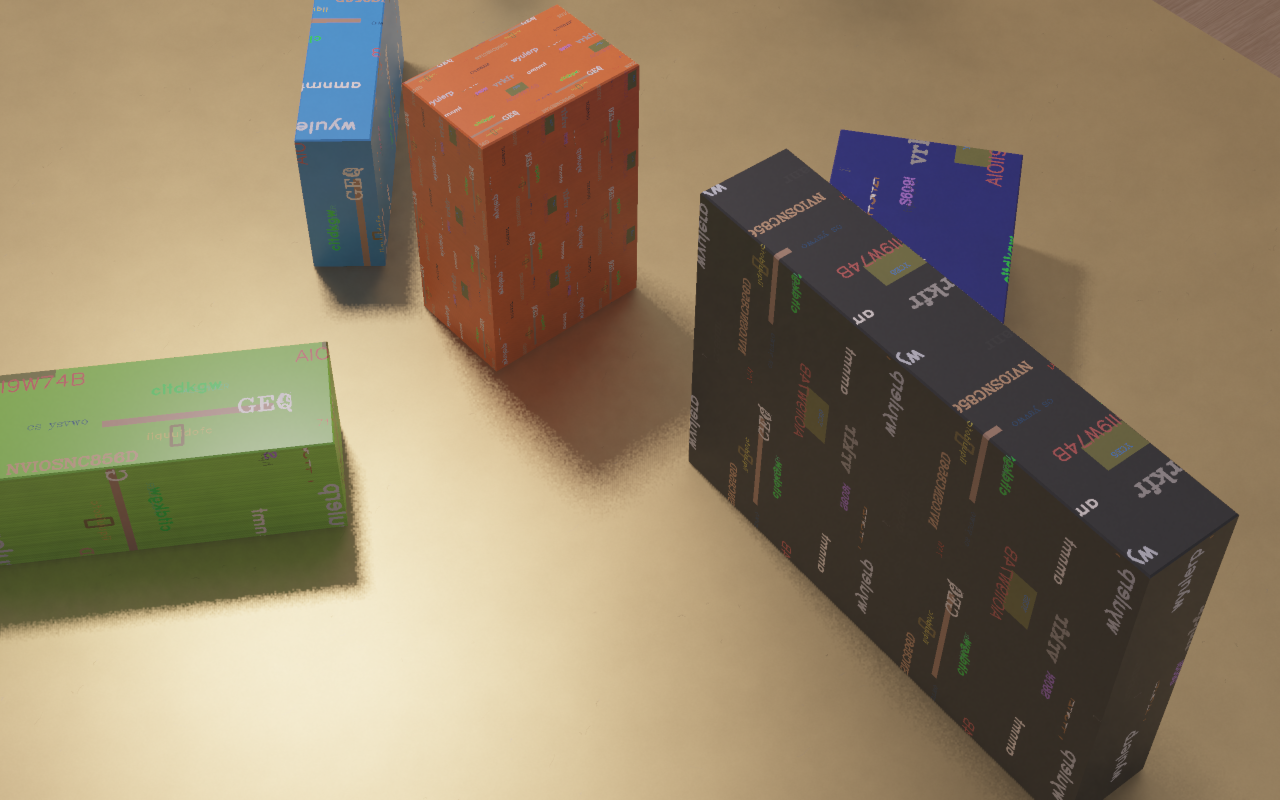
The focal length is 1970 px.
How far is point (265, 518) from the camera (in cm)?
96.6
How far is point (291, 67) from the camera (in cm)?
122.0
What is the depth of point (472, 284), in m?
1.02
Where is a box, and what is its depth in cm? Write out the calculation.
Position in the image: (945, 482)
Opposite edges: (696, 300), (1173, 686)
Size in pixels = sqrt((1173 - 696)**2 + (686 - 300)**2) = 614 px
True size ~ 27.4 cm
Distance = focal length * true size / size in pixels = 1970 * 27.4 / 614 = 87.9 cm
